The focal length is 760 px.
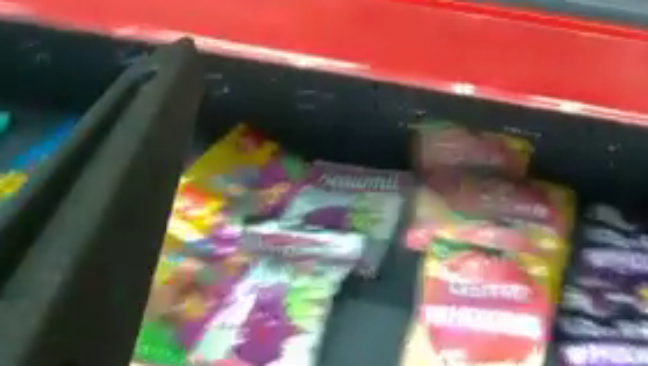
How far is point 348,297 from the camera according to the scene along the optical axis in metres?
0.694

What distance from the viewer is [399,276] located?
0.701 meters

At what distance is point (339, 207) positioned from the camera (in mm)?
751

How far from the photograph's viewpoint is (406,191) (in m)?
0.757

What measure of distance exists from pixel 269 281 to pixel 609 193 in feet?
1.122

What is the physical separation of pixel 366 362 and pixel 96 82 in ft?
1.441

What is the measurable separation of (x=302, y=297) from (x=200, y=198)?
0.512 feet

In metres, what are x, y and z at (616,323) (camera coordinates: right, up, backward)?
(0.253, -0.122, -0.639)

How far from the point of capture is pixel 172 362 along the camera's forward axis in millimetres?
655

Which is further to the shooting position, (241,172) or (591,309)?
(241,172)

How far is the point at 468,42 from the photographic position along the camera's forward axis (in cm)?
31.0

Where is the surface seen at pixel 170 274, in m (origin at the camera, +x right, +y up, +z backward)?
(-0.131, -0.078, -0.702)

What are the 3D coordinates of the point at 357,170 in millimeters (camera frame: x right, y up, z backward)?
(36, 13, -785)

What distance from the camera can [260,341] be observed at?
64.9 cm

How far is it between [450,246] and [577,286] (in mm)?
121

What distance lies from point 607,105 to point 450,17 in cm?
7.5

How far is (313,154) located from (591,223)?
0.995 feet

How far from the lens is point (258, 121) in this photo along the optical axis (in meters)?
0.837

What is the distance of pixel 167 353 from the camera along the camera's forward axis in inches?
25.88
